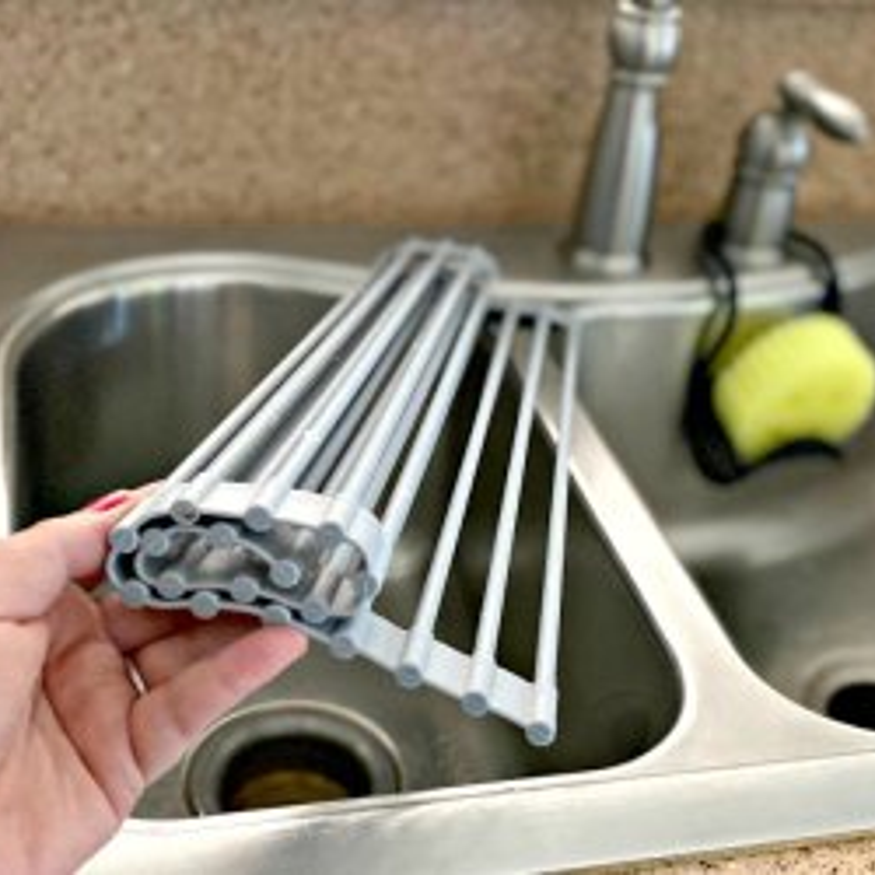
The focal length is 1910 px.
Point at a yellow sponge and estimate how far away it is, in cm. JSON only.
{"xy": [796, 386], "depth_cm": 114.7}
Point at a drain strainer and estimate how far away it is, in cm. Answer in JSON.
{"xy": [288, 761], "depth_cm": 106.4}
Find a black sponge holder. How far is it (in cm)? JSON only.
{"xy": [719, 341], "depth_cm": 117.8}
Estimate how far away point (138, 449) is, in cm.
114.8
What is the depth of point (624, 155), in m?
1.138
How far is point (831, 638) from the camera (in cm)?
118.6
